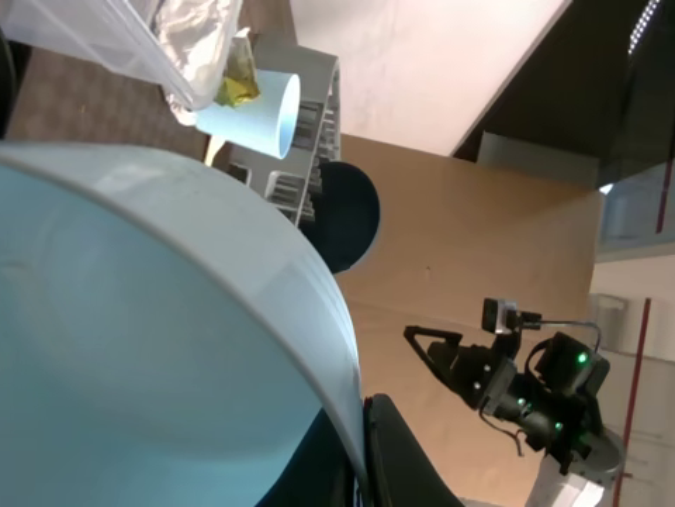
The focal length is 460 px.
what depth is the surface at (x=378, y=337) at The camera is 1.117 m from the surface at (x=378, y=337).
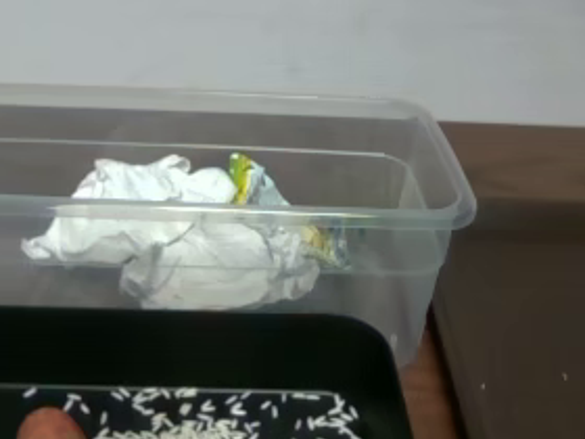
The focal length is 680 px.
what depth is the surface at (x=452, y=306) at The camera is 0.390 m from the surface at (x=452, y=306).
